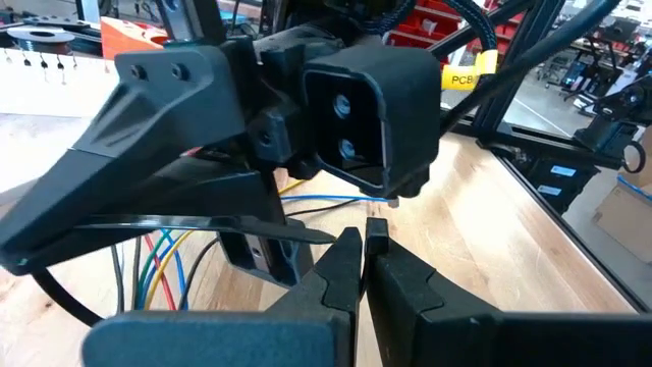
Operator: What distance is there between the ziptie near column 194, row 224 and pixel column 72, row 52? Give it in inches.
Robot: 20.9 inches.
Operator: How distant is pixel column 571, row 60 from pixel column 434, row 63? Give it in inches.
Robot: 195.2 inches.
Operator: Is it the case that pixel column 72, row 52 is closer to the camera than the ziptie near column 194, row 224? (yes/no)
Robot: No.
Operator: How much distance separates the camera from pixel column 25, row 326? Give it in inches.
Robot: 6.5 inches.
